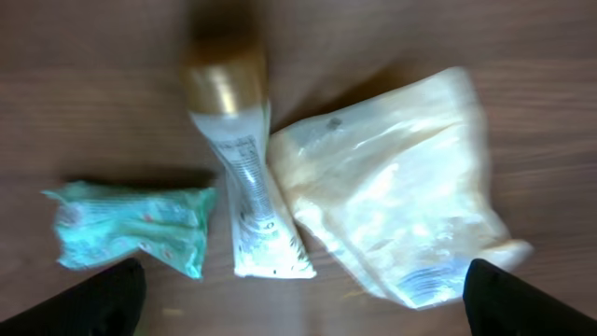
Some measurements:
Question: Guess how far the point at (489, 287) is from the lens.
Answer: Depth: 7.8 centimeters.

Question: Guess how far the point at (322, 240) is from the lens.
Answer: Depth: 26.5 centimeters.

Question: Guess how far the point at (326, 280) is from the lens.
Answer: Depth: 31.6 centimeters.

Question: Guess how far the point at (254, 254) is from the lens.
Answer: Depth: 24.4 centimeters.

